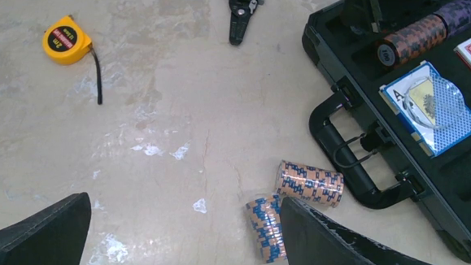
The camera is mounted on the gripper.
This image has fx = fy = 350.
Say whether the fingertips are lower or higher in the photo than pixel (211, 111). lower
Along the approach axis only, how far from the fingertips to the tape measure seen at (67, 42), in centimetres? 33.0
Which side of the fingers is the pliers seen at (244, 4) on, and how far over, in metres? 0.066 to the right
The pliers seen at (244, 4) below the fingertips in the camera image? no
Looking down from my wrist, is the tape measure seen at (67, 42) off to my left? yes
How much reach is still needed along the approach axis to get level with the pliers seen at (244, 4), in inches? 15.3
